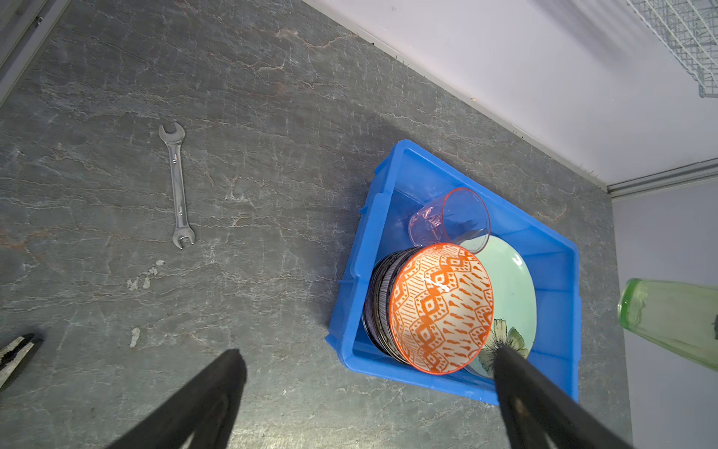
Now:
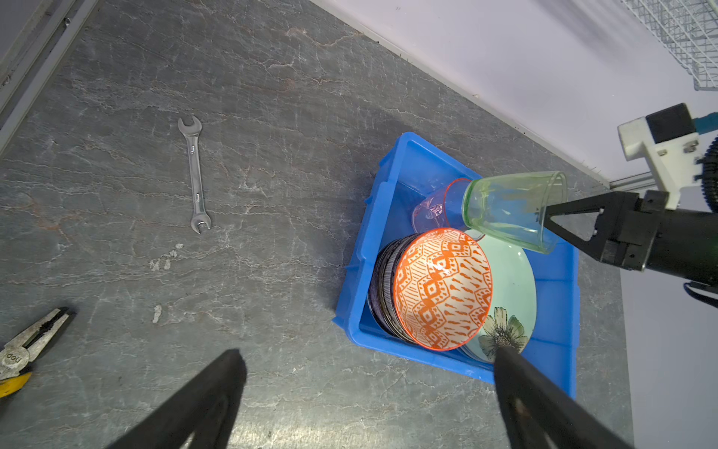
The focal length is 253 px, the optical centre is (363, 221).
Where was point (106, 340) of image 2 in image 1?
[77, 368]
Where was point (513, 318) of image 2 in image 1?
[513, 330]
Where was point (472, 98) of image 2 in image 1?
[470, 102]
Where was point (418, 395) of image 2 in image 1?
[416, 413]
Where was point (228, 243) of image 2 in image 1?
[213, 258]
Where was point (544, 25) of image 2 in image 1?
[544, 28]
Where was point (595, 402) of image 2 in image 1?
[595, 412]
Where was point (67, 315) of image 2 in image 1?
[33, 344]
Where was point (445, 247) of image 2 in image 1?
[444, 262]
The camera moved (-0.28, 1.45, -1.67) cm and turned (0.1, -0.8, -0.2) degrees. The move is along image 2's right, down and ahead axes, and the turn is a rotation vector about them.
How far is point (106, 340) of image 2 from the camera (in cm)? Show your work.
In image 1: (77, 368)
Lens distortion: small, but non-square pixels can throw off triangulation
Depth ≈ 25.1 cm
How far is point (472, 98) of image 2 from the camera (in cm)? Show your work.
In image 1: (470, 102)
Lens distortion: small, but non-square pixels can throw off triangulation
Depth ≈ 54.0 cm
